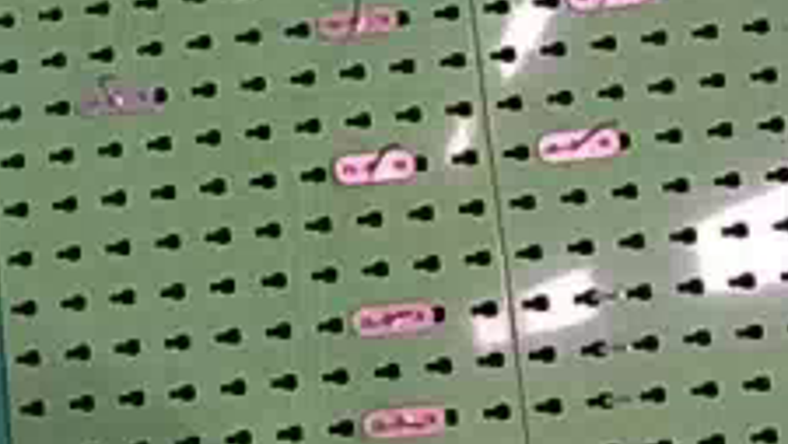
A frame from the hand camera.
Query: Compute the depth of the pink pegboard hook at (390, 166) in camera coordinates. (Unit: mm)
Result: 736 millimeters
